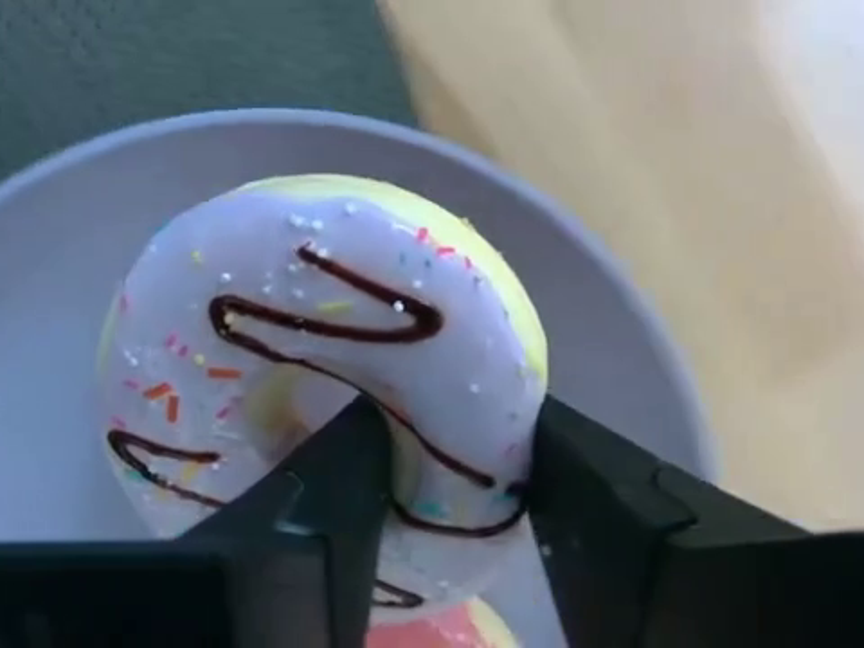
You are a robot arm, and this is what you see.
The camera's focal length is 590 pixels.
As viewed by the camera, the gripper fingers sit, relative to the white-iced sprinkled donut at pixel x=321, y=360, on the right.
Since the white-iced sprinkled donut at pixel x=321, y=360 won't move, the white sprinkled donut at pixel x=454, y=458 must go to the left in the image to meet it.
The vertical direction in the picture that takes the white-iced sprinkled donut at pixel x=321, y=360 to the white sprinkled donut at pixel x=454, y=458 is down.
